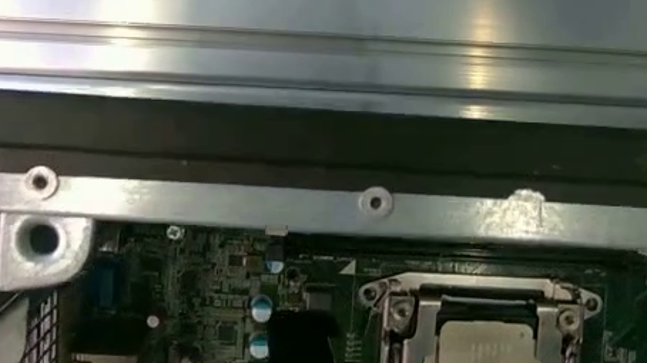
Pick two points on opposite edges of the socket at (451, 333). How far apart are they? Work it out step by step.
Real size: about 8.3 cm
Opposite edges: (382, 325), (579, 349)
Size in the image = sqrt((579 - 382)^2 + (349 - 325)^2) = 198 px
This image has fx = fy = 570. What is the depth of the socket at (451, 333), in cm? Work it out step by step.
Distance from the camera = focal length * real size / size in the image = 570 * 8.3 / 198 = 23.9 cm
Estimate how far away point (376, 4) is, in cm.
26.0
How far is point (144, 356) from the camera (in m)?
0.224
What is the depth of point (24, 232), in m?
0.087
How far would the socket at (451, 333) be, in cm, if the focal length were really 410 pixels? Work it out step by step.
Distance from the camera = focal length * real size / size in the image = 410 * 8.3 / 198 = 17.2 cm
